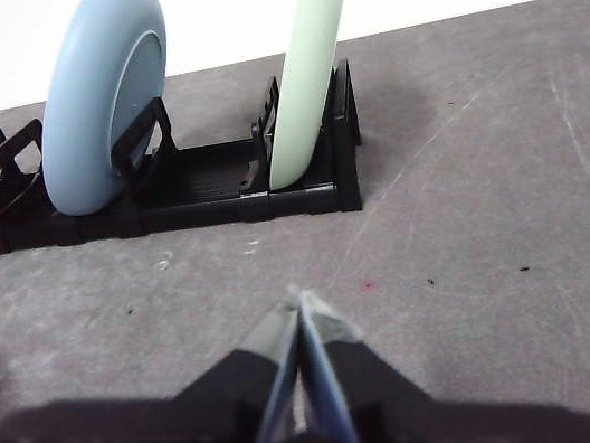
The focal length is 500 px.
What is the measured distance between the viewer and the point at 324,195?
14.81 inches

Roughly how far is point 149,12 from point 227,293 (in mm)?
218

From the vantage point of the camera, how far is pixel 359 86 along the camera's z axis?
0.57 m

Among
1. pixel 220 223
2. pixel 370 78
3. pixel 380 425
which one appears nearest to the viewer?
pixel 380 425

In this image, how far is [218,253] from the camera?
372 mm

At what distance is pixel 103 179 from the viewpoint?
1.248 ft

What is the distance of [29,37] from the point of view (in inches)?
29.55

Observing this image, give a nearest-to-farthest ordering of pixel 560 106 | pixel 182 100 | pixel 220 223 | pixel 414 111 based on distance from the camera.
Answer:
1. pixel 220 223
2. pixel 560 106
3. pixel 414 111
4. pixel 182 100

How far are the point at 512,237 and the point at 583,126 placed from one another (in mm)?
151

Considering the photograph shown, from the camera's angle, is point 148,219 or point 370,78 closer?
point 148,219

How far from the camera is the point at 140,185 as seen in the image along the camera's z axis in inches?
16.68

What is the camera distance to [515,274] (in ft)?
0.95

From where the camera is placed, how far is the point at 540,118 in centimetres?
42.4

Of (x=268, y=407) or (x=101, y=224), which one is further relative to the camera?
(x=101, y=224)

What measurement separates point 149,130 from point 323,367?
409 mm

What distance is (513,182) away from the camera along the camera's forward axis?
0.36m

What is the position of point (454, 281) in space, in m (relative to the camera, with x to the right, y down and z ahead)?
(0.093, 0.035, 0.295)

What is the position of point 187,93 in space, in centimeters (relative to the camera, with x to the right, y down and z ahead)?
(-14.8, -17.6, 68.8)

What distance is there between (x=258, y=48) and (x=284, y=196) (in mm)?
437

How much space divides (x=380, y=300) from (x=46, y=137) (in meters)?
0.23

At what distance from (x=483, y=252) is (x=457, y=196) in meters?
0.06

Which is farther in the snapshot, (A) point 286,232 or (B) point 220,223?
(B) point 220,223

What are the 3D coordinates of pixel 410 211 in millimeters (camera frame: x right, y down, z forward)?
(83, -7, 358)
